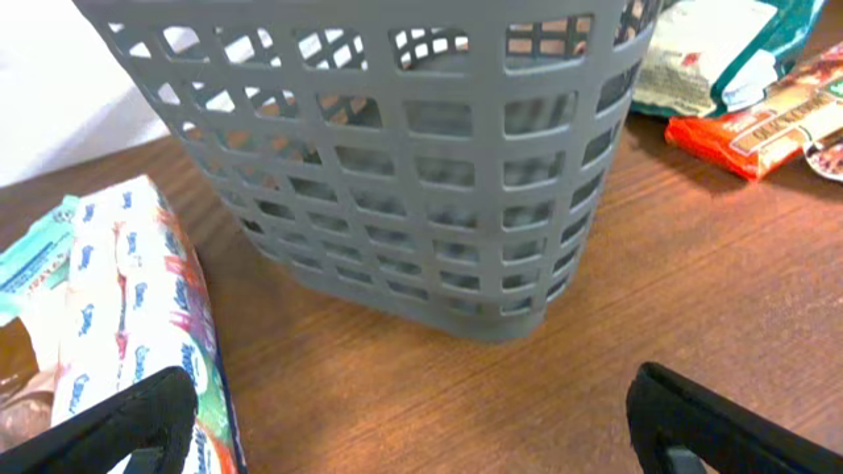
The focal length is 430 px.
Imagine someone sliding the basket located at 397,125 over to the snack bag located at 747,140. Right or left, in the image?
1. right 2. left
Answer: 1. right
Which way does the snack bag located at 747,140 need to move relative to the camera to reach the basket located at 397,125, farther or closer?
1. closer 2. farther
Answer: 1. closer
